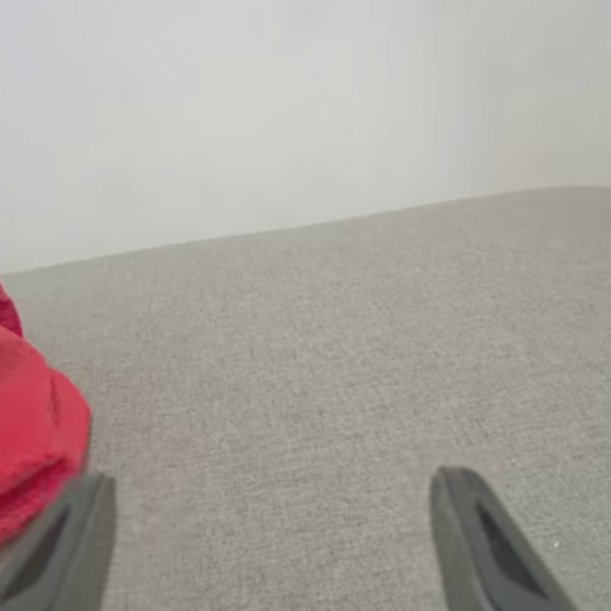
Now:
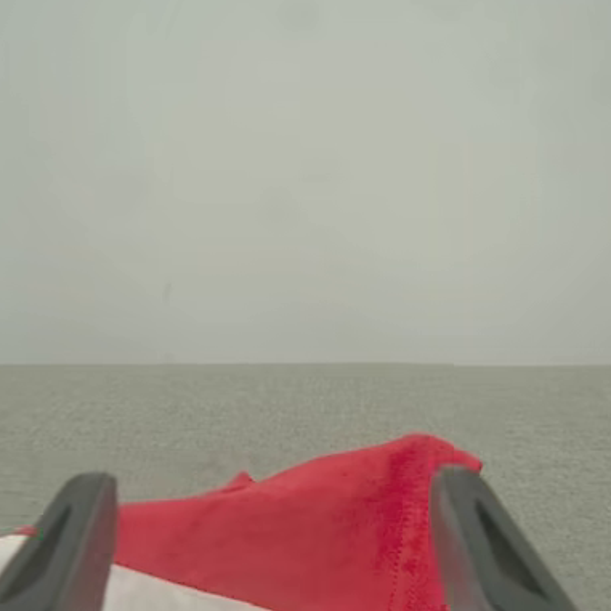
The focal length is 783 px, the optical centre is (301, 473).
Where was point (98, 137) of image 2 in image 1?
out of view
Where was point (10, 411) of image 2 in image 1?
out of view
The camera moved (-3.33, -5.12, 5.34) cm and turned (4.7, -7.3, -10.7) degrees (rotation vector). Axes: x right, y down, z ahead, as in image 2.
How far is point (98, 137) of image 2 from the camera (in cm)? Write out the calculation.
Same point in image 1: out of view, so can't triangulate
Estimated depth ≈ 57.6 cm
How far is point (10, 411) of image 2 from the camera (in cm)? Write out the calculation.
Same point in image 1: out of view, so can't triangulate
Estimated depth ≈ 41.3 cm
